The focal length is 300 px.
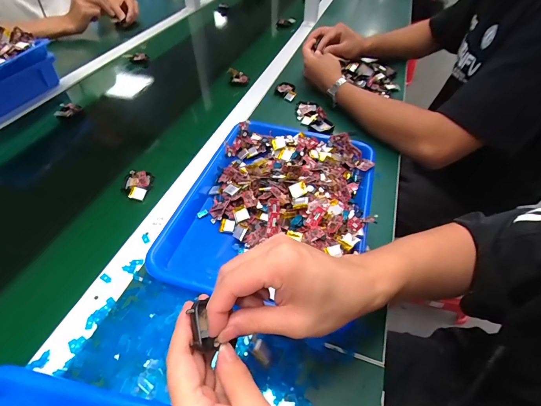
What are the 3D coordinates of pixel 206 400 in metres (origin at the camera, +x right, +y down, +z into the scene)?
(-0.039, 0.121, 0.185)

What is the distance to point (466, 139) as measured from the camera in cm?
46.2

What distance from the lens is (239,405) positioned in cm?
19.5

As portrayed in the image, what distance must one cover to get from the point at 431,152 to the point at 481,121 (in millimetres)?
78

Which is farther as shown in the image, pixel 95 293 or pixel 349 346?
pixel 95 293

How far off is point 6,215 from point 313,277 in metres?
0.965

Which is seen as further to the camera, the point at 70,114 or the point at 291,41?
the point at 291,41

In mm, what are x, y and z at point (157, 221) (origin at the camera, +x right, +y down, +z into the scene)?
(-160, 26, 428)

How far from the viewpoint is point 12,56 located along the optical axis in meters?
0.570

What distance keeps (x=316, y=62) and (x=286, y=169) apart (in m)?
0.351

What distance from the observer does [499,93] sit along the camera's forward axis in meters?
0.425

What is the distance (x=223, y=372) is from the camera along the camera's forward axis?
21.5 centimetres

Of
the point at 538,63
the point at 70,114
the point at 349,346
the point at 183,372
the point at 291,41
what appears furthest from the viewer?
the point at 291,41

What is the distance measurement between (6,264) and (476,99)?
114.1 centimetres

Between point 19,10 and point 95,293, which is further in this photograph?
point 19,10

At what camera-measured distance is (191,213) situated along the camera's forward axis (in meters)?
0.433

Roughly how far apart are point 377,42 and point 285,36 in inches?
15.37

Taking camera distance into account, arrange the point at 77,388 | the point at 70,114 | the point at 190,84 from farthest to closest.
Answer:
the point at 190,84 > the point at 70,114 > the point at 77,388

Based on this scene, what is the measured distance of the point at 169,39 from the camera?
1175 mm

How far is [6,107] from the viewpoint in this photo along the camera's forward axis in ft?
1.935

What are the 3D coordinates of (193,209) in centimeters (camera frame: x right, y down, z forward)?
(-11.1, 0.9, 43.8)

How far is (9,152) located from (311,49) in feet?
2.311

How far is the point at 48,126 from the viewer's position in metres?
0.593
